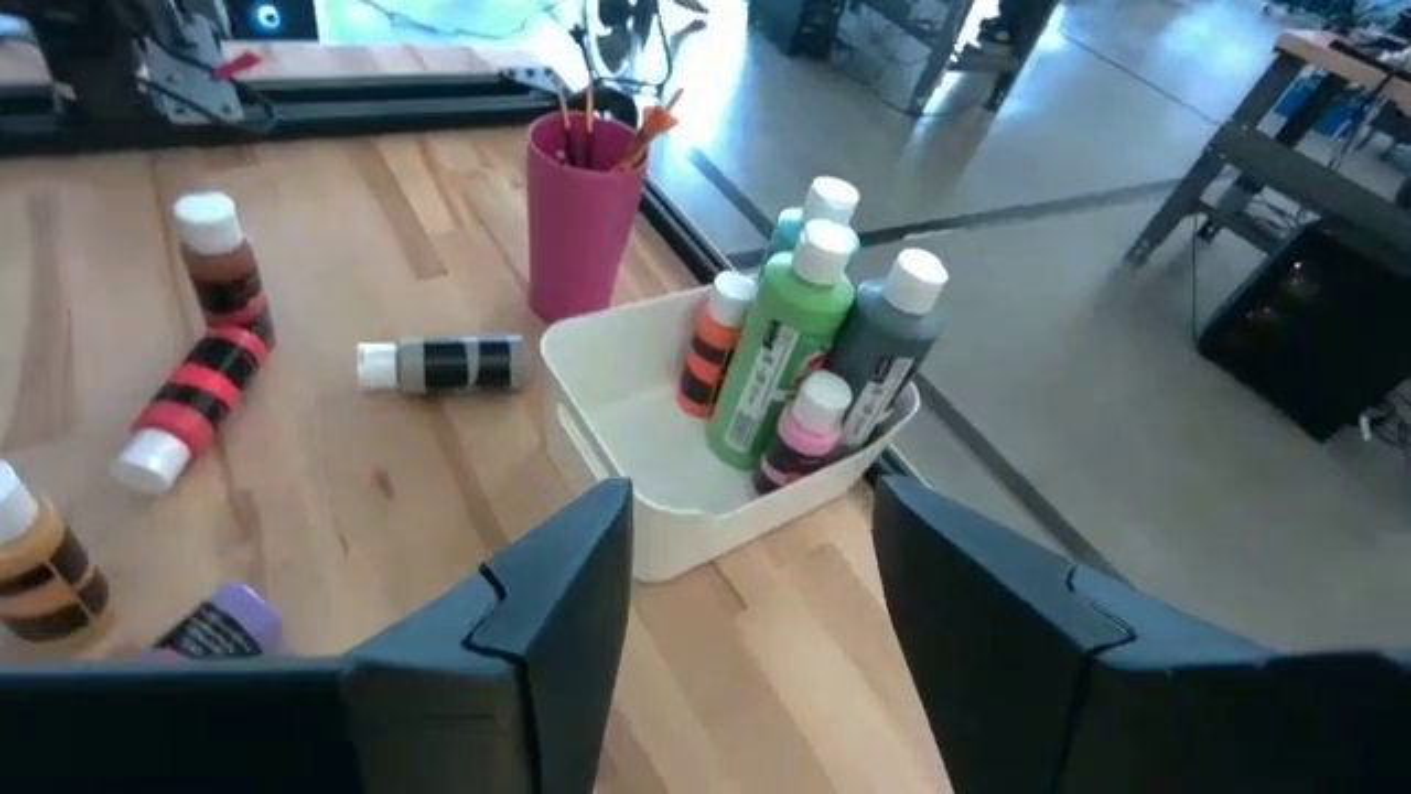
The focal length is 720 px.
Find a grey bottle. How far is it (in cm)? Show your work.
Position in the image: (889, 334)
Endpoints: (838, 450), (924, 252)
Span in the image = √((924 − 838)² + (450 − 252)²) = 216 px
True span ≈ 12.1 cm
Distance = focal length × true span / span in the image = 720 × 12.1 / 216 = 40.3 cm
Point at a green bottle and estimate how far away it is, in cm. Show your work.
Position in the image: (801, 307)
Endpoints: (745, 324), (822, 363)
Span in the image = √((822 − 745)² + (363 − 324)²) = 86 px
True span ≈ 4.6 cm
Distance = focal length × true span / span in the image = 720 × 4.6 / 86 = 38.5 cm
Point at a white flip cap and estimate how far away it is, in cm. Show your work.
Position in the image: (155, 459)
Endpoints: (133, 488), (169, 435)
Span in the image = √((169 − 133)² + (488 − 435)²) = 64 px
True span ≈ 3.0 cm
Distance = focal length × true span / span in the image = 720 × 3.0 / 64 = 33.8 cm
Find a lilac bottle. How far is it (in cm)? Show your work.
Position in the image: (810, 420)
Endpoints: (779, 425), (832, 451)
Span in the image = √((832 − 779)² + (451 − 425)²) = 59 px
True span ≈ 3.2 cm
Distance = focal length × true span / span in the image = 720 × 3.2 / 59 = 39.1 cm
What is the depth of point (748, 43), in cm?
341.1
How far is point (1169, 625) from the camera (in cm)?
6.4
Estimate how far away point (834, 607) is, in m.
0.41
